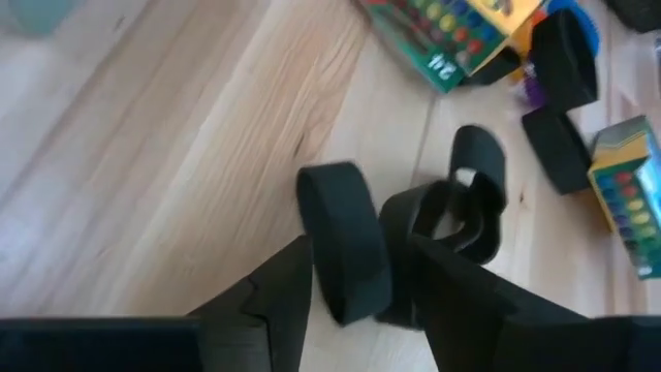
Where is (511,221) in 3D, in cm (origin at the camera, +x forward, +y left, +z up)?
(18.1, -9.7, -1.8)

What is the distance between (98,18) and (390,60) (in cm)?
11.7

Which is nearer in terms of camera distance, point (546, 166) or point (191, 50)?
point (191, 50)

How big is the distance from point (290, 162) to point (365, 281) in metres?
0.050

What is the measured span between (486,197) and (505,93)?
10.2cm

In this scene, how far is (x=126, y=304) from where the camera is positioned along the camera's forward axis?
92 millimetres

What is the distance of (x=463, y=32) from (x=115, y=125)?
14.4cm

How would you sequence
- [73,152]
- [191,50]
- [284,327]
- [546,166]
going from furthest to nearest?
[546,166] > [191,50] > [73,152] > [284,327]

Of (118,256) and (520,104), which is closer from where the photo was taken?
(118,256)

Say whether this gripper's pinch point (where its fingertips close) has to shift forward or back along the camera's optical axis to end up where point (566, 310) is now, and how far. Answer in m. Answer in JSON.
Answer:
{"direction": "back", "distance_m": 0.049}

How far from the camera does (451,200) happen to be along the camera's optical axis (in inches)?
5.42

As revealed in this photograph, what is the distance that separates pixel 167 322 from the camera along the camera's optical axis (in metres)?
0.035

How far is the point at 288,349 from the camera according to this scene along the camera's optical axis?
7.2 centimetres

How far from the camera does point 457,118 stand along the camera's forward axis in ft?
0.577

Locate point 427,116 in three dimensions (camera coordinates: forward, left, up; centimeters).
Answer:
(16.5, -4.7, 3.6)

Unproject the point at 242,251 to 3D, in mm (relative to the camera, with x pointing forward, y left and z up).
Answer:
(110, 30, -20)

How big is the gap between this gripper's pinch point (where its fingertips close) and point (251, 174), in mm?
46

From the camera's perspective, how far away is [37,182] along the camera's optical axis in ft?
0.288

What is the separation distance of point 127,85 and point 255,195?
0.052m

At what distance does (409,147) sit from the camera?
15.5 cm

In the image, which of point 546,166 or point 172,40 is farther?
point 546,166

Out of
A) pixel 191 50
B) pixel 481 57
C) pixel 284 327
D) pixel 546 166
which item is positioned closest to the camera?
pixel 284 327

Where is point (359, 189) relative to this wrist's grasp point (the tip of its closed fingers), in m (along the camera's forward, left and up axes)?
(0.003, 0.001, 0.019)

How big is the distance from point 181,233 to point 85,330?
0.071 meters

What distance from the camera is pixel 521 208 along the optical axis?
0.187 metres

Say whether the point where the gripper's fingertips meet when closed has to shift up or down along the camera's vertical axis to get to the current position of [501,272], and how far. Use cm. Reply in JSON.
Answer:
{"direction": "down", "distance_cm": 2.3}

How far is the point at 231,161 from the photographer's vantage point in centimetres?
11.4
